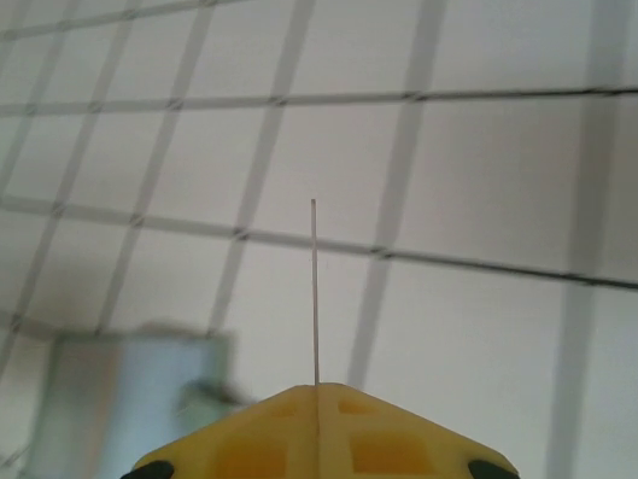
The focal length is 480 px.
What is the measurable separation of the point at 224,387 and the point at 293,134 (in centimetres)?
17.0

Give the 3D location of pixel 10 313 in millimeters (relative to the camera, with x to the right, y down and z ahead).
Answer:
(-261, 62, 395)

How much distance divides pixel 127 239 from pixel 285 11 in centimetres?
21.3

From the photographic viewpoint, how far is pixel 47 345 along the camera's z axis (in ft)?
1.195

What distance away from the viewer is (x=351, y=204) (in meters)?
0.290

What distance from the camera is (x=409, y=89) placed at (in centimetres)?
29.6

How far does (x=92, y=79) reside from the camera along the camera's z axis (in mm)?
446

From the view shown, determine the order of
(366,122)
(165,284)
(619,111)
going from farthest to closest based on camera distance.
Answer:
1. (165,284)
2. (366,122)
3. (619,111)

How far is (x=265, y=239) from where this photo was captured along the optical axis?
1.011ft

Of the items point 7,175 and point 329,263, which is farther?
point 7,175

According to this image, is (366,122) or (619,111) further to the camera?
(366,122)

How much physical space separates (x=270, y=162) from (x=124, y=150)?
0.489 ft

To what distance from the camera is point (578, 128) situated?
24.7cm

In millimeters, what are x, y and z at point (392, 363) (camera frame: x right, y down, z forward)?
(39, 65, 251)

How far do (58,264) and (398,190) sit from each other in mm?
287

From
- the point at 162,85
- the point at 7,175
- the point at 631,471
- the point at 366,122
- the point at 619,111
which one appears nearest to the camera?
the point at 631,471

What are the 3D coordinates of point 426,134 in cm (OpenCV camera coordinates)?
(6.3, -6.2, 28.2)

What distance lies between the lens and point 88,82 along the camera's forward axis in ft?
1.463

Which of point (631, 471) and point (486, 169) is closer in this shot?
point (631, 471)

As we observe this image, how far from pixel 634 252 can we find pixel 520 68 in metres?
0.118

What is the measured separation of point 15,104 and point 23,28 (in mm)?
110

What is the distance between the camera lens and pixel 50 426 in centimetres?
33.8

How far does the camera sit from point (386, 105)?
0.299 m
